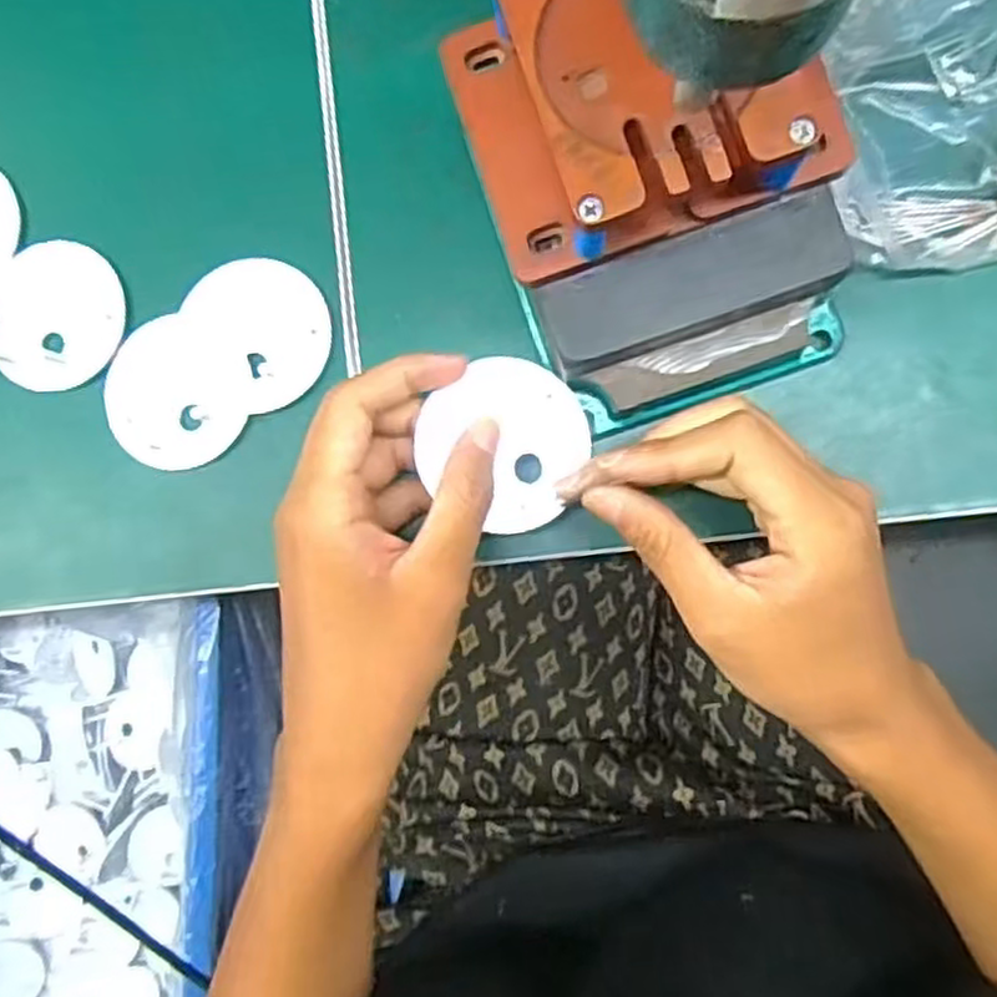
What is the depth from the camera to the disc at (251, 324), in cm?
36.0
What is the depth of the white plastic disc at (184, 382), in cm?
36.0
